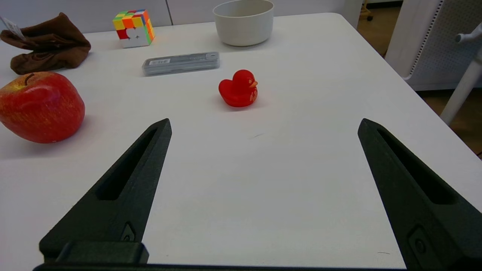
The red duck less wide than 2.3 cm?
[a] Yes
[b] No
[b]
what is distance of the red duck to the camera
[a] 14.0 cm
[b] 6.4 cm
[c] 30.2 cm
[c]
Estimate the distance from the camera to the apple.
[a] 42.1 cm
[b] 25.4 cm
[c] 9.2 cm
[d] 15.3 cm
[b]
